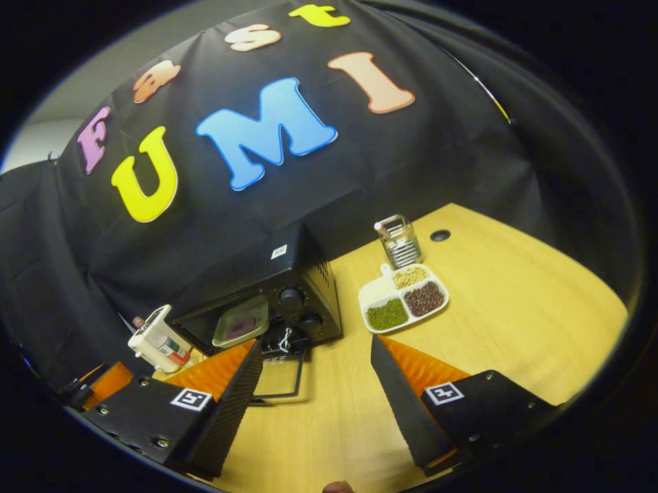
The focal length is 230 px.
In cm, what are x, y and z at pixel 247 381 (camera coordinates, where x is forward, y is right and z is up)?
(9.3, -4.4, -8.6)

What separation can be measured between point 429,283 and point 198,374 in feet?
1.255

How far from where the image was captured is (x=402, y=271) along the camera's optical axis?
0.437 metres

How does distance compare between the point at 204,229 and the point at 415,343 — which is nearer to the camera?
the point at 415,343

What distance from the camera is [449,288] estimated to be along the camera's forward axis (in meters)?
0.347

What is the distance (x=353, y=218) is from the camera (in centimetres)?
60.5

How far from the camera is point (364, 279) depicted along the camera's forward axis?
19.82 inches

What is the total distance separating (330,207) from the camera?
59.0 cm

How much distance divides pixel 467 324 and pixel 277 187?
21.78 inches

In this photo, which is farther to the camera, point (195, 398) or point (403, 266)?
point (403, 266)

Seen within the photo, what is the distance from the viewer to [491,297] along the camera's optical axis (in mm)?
273

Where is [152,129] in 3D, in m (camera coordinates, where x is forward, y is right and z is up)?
(0.438, -0.571, 0.456)

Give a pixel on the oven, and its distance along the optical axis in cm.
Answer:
(295,290), 31.3 cm

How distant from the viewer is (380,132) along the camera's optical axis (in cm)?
51.3

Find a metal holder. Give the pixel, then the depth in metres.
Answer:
[397,242], 0.458 metres

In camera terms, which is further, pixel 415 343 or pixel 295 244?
pixel 295 244

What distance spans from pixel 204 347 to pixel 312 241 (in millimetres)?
378

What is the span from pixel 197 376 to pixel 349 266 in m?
0.531

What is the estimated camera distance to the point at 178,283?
668 millimetres
